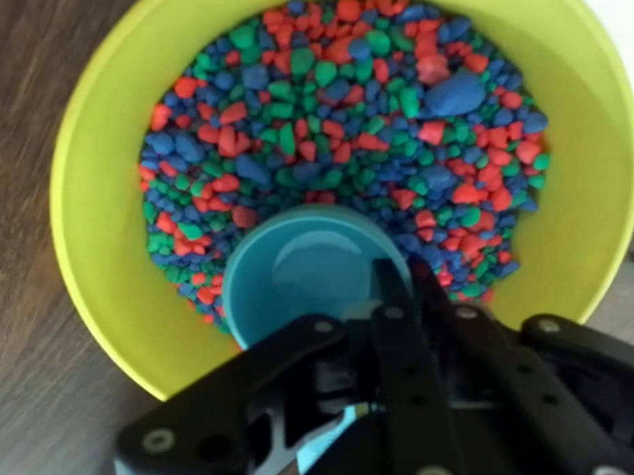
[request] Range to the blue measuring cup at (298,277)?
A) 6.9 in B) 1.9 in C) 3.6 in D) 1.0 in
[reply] A)
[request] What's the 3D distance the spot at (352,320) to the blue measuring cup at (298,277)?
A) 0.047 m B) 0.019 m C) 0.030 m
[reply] A)
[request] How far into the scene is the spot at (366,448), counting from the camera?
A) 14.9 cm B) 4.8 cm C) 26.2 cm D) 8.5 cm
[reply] D)
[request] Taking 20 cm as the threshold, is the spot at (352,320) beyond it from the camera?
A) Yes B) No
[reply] B)
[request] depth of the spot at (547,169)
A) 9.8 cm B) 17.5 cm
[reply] B)
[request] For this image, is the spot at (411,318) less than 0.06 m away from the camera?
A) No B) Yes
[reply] A)
